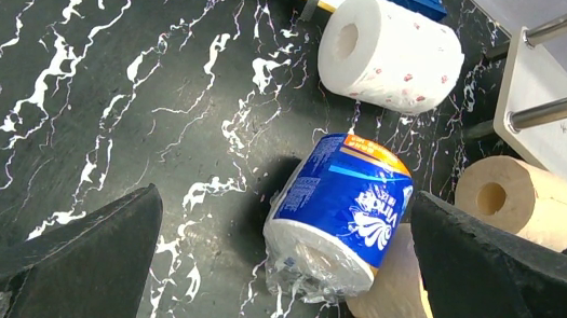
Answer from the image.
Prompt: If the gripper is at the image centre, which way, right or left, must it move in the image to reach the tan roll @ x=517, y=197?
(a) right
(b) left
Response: a

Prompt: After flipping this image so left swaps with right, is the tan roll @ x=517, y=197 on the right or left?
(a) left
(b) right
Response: a

